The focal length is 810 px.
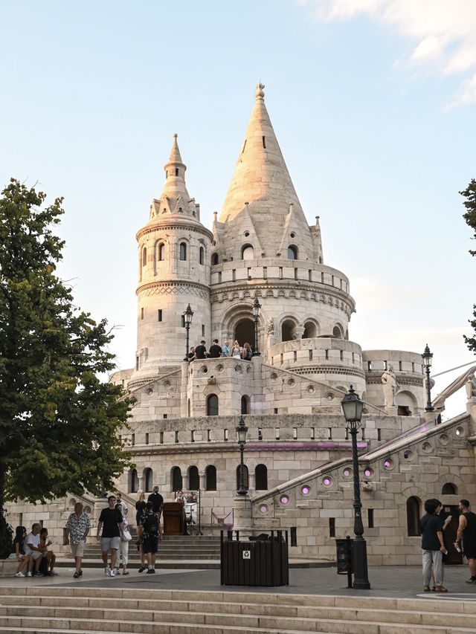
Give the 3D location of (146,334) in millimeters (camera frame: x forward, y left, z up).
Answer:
(44781, 5057, -983)

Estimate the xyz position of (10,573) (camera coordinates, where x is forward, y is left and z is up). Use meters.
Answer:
(17.52, 4.91, -5.53)

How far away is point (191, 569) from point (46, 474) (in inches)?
167

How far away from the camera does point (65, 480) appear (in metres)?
18.6

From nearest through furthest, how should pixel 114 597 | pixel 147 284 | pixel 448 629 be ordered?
pixel 448 629 < pixel 114 597 < pixel 147 284

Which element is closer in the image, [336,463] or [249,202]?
[336,463]

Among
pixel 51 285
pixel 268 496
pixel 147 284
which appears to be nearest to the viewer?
pixel 51 285

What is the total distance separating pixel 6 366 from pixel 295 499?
942cm

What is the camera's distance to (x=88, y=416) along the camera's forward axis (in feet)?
63.7

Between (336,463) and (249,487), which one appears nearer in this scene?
(336,463)

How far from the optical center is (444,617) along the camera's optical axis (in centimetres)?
1116

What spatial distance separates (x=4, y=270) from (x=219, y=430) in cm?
1254

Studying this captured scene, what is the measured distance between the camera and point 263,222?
4981cm

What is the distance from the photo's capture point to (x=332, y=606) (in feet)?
40.8

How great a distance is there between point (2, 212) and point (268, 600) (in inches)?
467

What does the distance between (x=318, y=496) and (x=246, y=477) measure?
6.34 metres

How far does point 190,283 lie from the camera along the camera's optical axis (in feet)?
149

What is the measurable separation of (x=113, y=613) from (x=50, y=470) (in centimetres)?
562

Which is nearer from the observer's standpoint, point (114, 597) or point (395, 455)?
point (114, 597)

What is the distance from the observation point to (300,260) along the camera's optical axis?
4772cm

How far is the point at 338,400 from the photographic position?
35281 millimetres

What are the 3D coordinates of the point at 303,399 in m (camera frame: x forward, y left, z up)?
(36.09, -2.92, -3.66)

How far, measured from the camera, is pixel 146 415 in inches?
1517
